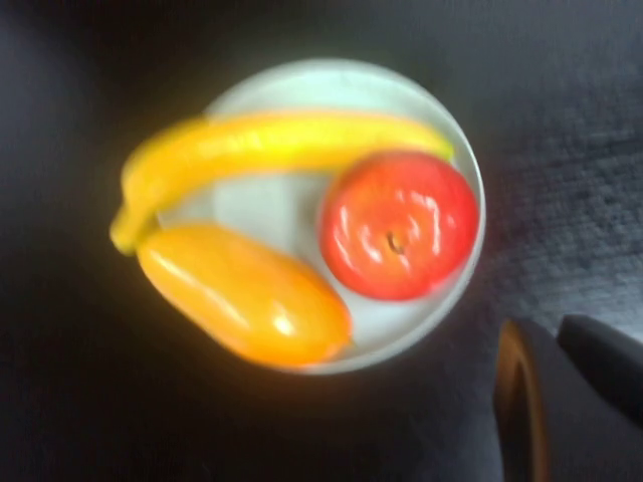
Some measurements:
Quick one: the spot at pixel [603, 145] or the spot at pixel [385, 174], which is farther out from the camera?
spot at pixel [603, 145]
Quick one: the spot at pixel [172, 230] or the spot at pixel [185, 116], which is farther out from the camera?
spot at pixel [185, 116]
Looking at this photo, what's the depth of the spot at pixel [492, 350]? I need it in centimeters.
33.3
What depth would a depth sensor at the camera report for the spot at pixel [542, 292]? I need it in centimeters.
33.6
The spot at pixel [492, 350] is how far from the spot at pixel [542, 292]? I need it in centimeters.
4.2
